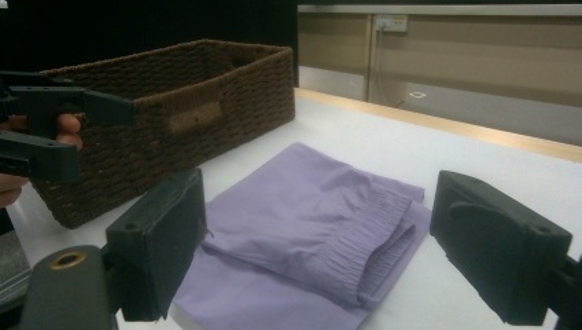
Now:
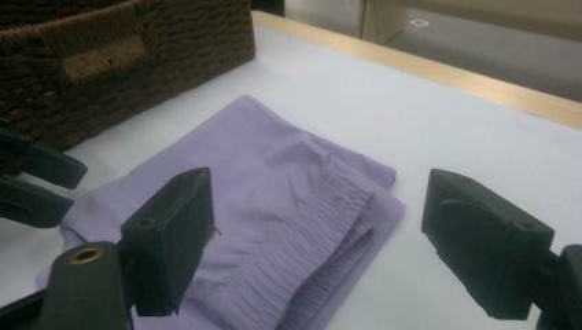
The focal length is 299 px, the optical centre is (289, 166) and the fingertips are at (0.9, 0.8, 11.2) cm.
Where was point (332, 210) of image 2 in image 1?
[382, 212]
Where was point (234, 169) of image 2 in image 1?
[298, 192]
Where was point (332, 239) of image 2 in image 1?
[387, 230]
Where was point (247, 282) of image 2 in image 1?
[334, 251]
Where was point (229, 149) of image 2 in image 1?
[291, 179]
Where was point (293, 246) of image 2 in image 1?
[360, 233]
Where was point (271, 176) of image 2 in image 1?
[329, 195]
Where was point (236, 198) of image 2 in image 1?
[304, 211]
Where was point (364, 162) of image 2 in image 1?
[398, 185]
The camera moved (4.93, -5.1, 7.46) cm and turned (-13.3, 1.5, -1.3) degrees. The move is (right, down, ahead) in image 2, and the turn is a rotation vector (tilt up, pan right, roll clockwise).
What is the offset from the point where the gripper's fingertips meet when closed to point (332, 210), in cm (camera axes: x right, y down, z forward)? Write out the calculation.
In image 1: (382, 212)
Lens distortion: small
Corrected for the turn = (382, 212) rotated by (13.3, -1.5, 1.3) degrees = (372, 144)
Shift in y = 144 - 210 = -66 px
Pixels from centre = 144 - 166 = -22 px
Depth = (focal length * move down - pixels from centre * move ahead) / shift = (299 * (-5.1) - (-22) * 7.46) / (-66) = (-1524.9 - (-164.12)) / (-66) = -1360.78 / (-66) = 20.6 cm
Right of the camera = (x - centre x) * depth / focal length = (332 - 289) * 20.6 / 299 = 3.0 cm
Down from the camera = (y - centre y) * depth / focal length = (210 - 166) * 20.6 / 299 = 3.0 cm
From the fingertips = (right, down, depth) - fingertips = (3.0, 3.0, 20.6) - (0.9, 0.8, 11.2) = (2.1, 2.2, 9.4) cm
Would the fingertips close on that exact spot? no
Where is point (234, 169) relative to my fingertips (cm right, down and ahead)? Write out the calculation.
In image 1: (298, 192)
Lens distortion: small
Corrected for the turn = (298, 192) rotated by (13.3, -1.5, 1.3) degrees = (290, 122)
Shift in x = 290 - 234 = 56 px
Pixels from centre = 290 - 289 = 1 px
Depth = (focal length * move right - pixels from centre * move ahead) / shift = (299 * 4.93 - 1 * 7.46) / 56 = (1474.07 - 7.46) / 56 = 1466.61 / 56 = 26.2 cm
Right of the camera = (x - centre x) * depth / focal length = (234 - 289) * 26.2 / 299 = -4.8 cm
Down from the camera = (y - centre y) * depth / focal length = (169 - 166) * 26.2 / 299 = 0.3 cm
From the fingertips = (right, down, depth) - fingertips = (-4.8, 0.3, 26.2) - (0.9, 0.8, 11.2) = (-5.7, -0.5, 15.0) cm
Would the fingertips close on that exact spot? no
